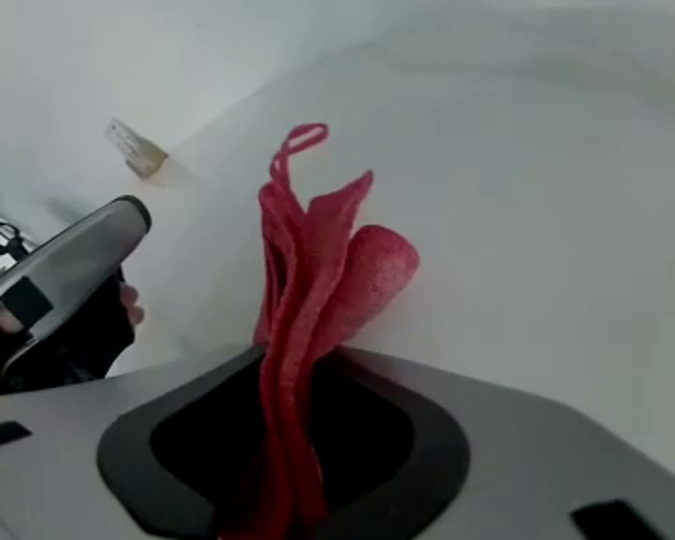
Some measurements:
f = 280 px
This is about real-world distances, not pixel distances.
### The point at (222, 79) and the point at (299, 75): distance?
Approximately 12.4 centimetres.

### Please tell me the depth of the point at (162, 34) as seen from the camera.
Approximately 25.9 centimetres.

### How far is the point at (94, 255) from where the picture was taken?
Approximately 10.7 centimetres.

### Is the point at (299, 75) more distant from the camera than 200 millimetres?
Yep.

